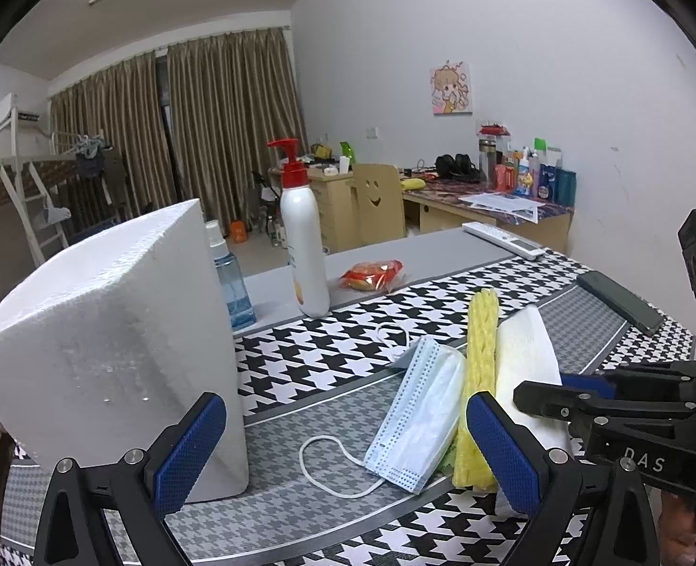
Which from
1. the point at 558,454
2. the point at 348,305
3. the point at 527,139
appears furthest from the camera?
the point at 527,139

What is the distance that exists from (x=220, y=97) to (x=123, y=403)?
3.864 m

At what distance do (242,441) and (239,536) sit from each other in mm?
71

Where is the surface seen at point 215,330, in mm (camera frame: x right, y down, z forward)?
(-98, 34, 199)

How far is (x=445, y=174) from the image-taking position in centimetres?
127.8

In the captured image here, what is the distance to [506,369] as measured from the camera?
148mm

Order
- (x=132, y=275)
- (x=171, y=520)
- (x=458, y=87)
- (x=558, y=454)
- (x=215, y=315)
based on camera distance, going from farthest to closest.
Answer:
(x=458, y=87), (x=215, y=315), (x=171, y=520), (x=132, y=275), (x=558, y=454)

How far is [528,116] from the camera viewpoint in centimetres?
93.7

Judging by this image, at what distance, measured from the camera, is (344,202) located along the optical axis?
5.890 feet

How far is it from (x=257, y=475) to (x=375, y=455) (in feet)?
0.281

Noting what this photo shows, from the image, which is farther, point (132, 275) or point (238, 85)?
point (238, 85)

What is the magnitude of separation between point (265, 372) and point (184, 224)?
15.8cm

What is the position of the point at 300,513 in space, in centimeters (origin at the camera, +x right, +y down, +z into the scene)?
(-2.9, 14.2, 13.7)

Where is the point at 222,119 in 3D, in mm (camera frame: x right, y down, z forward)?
(-1520, -2047, 2936)

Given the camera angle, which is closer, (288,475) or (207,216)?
(288,475)

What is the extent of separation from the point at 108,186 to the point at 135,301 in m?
3.496

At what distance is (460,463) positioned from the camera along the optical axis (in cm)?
12.6

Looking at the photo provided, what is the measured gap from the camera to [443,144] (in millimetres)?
1488

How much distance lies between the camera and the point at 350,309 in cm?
34.5

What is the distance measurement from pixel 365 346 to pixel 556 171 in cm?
112.7

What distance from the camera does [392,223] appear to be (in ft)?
3.768

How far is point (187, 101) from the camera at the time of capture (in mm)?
2619

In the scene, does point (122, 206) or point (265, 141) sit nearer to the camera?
point (122, 206)
